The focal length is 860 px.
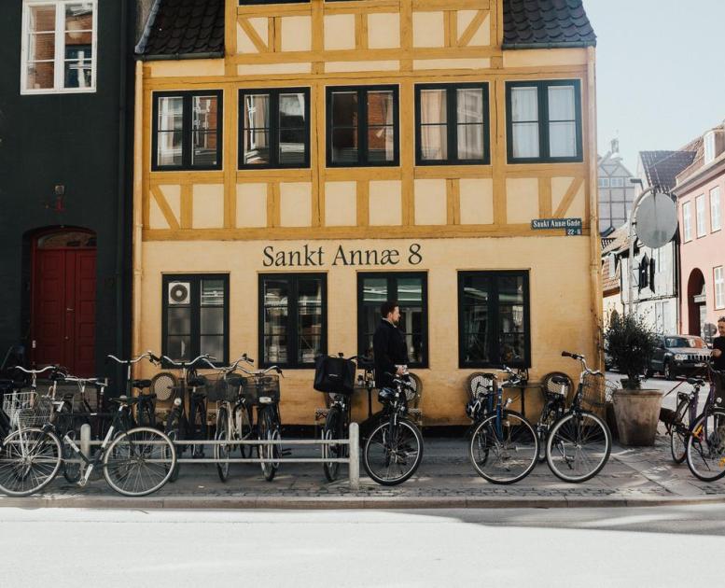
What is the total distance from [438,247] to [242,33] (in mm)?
4976

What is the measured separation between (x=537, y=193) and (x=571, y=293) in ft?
5.69

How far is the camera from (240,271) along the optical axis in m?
14.5

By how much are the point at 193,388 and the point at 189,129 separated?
17.1 ft

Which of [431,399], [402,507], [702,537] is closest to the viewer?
[702,537]

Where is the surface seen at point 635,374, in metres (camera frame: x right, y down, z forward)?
(4.03, 1.19, 12.68)

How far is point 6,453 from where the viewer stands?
31.7 feet

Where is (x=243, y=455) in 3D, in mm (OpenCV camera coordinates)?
(-1563, 2118, 11250)

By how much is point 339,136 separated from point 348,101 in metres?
0.63

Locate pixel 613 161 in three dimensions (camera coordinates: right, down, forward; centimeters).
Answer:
(1919, -1017, 6575)

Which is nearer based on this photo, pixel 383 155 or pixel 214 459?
pixel 214 459

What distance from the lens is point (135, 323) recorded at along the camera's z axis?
1441 centimetres

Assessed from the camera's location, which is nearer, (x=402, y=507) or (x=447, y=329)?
(x=402, y=507)

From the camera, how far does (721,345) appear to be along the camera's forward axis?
450 inches

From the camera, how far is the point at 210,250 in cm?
1451

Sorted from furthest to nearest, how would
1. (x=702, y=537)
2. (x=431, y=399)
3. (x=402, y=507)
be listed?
(x=431, y=399) > (x=402, y=507) > (x=702, y=537)

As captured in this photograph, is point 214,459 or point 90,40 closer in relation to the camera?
point 214,459

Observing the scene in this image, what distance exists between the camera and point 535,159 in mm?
14273

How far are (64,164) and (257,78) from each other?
3.65m

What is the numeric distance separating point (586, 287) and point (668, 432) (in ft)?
11.7

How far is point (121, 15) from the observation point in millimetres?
14914

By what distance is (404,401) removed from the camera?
9797mm

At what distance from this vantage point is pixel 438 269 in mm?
14227
